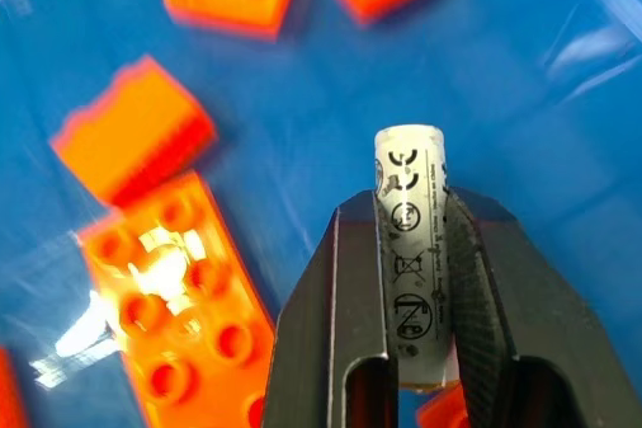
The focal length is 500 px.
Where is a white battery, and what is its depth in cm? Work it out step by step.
Position in the image: (410, 153)
Edge pixels: (409, 125), (417, 387)
Size in pixels = sqrt((417 - 409)^2 + (387 - 125)^2) = 262 px
Physical size ≈ 4.8 cm
Depth = focal length * physical size / size in pixels = 500 * 4.8 / 262 = 9.2 cm
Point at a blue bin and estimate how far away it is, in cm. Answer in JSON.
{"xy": [627, 192], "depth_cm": 11.7}
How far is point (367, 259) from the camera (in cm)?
7.4
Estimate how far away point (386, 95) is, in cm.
12.8
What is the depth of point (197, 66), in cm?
13.3
